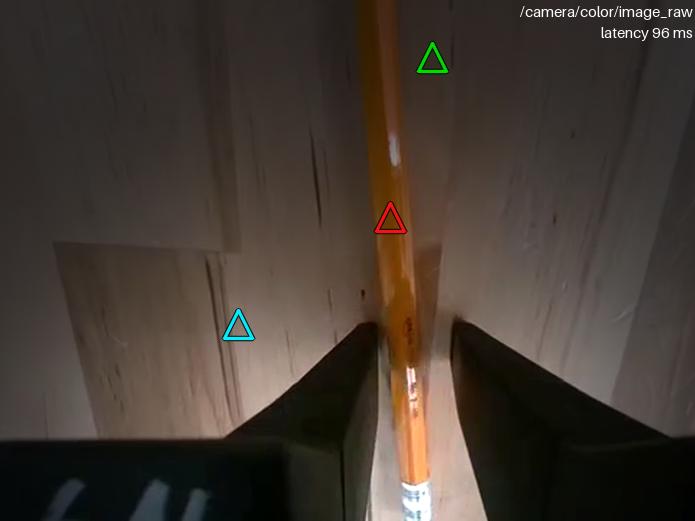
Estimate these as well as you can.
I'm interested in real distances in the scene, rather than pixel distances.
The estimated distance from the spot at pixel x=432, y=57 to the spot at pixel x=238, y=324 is 7.2 cm.
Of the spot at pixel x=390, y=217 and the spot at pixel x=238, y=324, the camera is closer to the spot at pixel x=390, y=217.
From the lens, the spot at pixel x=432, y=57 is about 8.6 cm away.
